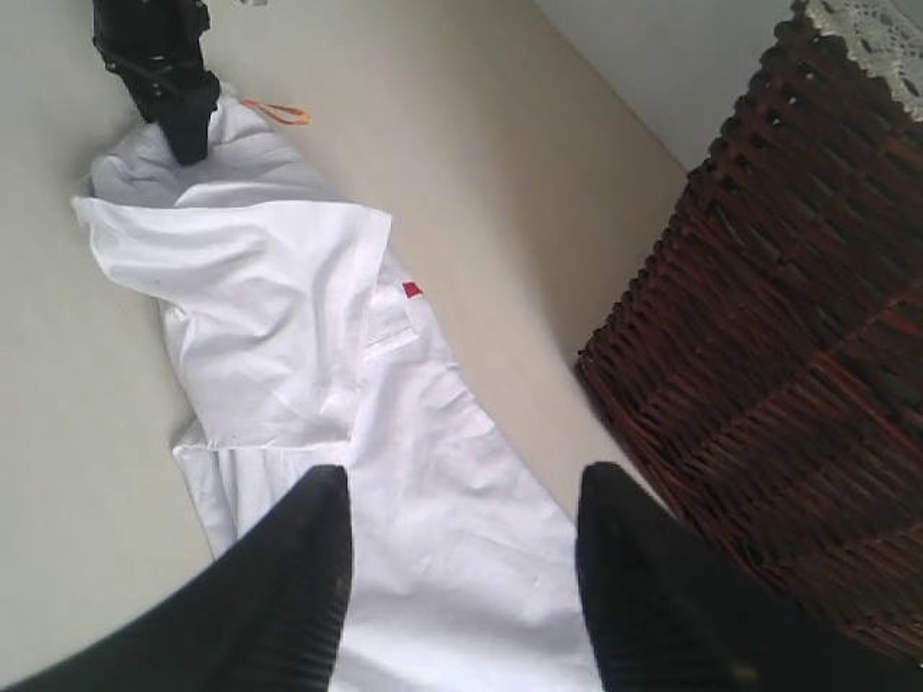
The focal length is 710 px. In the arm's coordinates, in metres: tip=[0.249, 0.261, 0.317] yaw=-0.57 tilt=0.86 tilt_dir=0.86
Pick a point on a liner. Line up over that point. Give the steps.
Liner: pixel (864, 36)
Going straight down, the gripper lands at: (353, 647)
Offset right in the image ≈ 0.164 m
Offset up in the image ≈ 0.200 m
Image right, in the arm's axes = (cos(yaw), sin(yaw)) = (cos(-0.57), sin(-0.57)) = (0.842, -0.540)
Image up, in the arm's axes = (-sin(yaw), cos(yaw)) = (0.540, 0.842)
Move = offset right · image right + offset up · image up = 0.164 · (0.842, -0.540) + 0.200 · (0.540, 0.842) = (0.246, 0.080) m
New position = tip + move = (0.249, 0.261) + (0.246, 0.080) = (0.495, 0.341) m
Length of the move = √(0.246² + 0.080²) = 0.259 m
Already lined up (within 0.02 m)? 0.259 ≥ 0.02, so no
